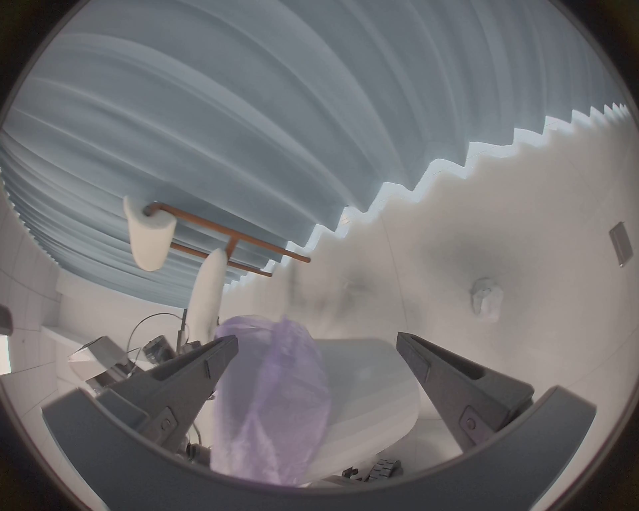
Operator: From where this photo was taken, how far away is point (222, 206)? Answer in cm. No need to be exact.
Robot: Around 58 centimetres
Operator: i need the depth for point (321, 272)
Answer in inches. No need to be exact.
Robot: Around 31 inches
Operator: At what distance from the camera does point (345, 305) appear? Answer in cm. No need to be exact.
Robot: Around 64 centimetres
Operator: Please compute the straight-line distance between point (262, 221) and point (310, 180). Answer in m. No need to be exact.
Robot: Around 0.26 metres
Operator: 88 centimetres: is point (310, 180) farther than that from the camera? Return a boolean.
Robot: False
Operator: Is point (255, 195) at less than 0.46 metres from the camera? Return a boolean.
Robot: False
